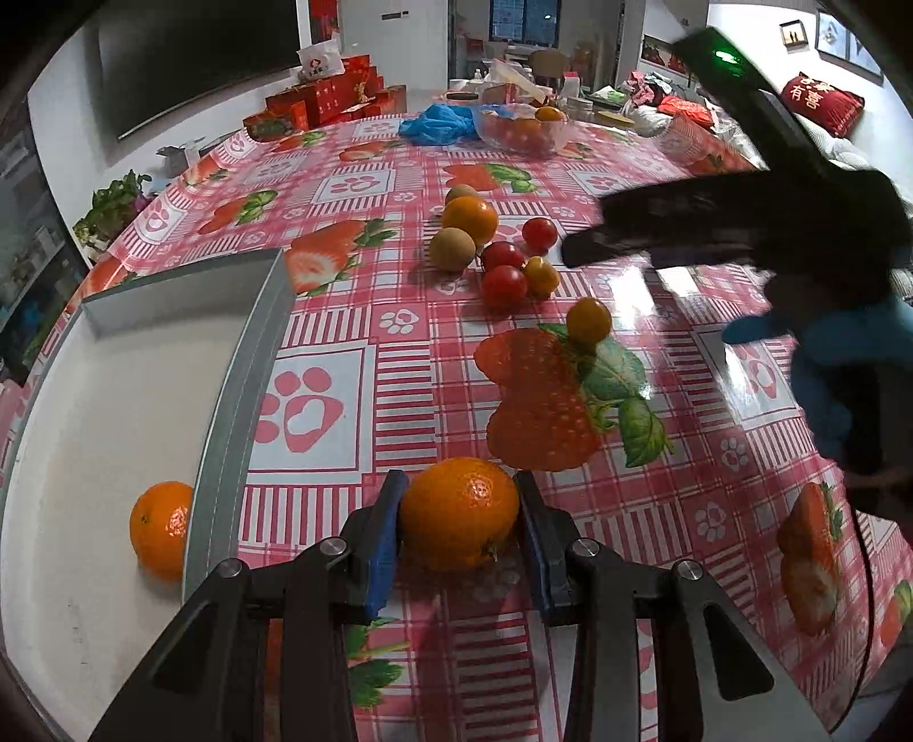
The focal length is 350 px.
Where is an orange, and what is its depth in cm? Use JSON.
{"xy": [457, 511], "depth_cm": 9.4}
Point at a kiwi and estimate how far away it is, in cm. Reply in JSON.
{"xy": [451, 251], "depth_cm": 18.7}
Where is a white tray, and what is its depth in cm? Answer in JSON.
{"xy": [157, 377], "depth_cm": 15.2}
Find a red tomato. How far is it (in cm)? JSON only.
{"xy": [540, 233], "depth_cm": 20.6}
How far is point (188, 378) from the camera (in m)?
0.152
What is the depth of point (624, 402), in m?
0.151
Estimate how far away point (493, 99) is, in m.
0.778
